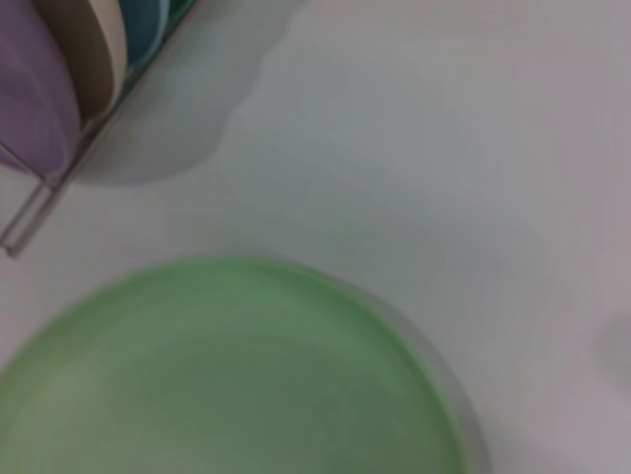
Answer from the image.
[request] How far does the camera sit from the green plate at (226, 375)? Use a full sentence.
[reply] Along the camera's viewing axis, the green plate at (226, 375) is 24.4 centimeters out.
[request] How far does the camera sit from the point at (274, 377)? Use a full sentence.
[reply] Along the camera's viewing axis, the point at (274, 377) is 24.0 centimeters out.
[request] The green plate at (226, 375) and the point at (324, 239): distance? Use a full sentence.
[reply] distance from the green plate at (226, 375) to the point at (324, 239) is roughly 7.2 centimeters
